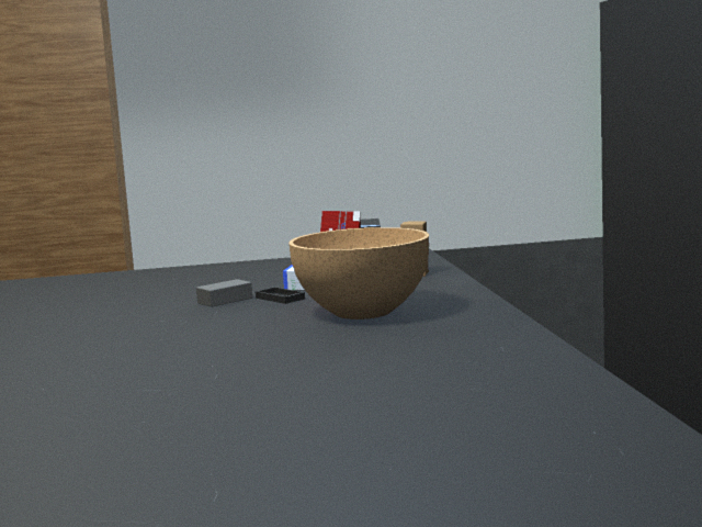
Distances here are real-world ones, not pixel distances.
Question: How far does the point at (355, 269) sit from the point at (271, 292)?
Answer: approximately 26.6 cm

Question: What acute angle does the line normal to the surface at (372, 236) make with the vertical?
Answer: approximately 87°

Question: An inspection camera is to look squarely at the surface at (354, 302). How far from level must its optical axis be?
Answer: approximately 40°

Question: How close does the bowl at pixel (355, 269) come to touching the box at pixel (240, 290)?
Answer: approximately 12.1 cm

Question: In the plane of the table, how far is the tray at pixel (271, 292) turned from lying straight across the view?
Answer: approximately 47°

